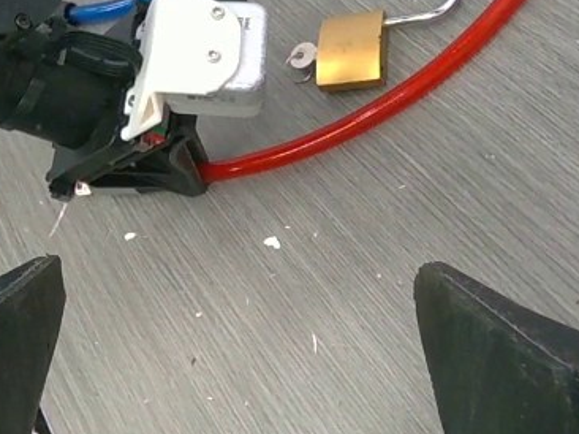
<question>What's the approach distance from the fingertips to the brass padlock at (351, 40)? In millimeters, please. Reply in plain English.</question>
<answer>About 227 millimeters, forward only.</answer>
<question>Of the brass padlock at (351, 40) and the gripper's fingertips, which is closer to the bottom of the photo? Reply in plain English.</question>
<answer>The gripper's fingertips are closer to the bottom edge than the brass padlock at (351, 40).</answer>
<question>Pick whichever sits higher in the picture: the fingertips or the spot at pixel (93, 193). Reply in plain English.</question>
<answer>In the picture, the spot at pixel (93, 193) appears higher than the fingertips.</answer>
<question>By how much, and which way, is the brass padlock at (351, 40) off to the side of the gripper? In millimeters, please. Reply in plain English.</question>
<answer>Best guess: 65 millimeters to the right.</answer>
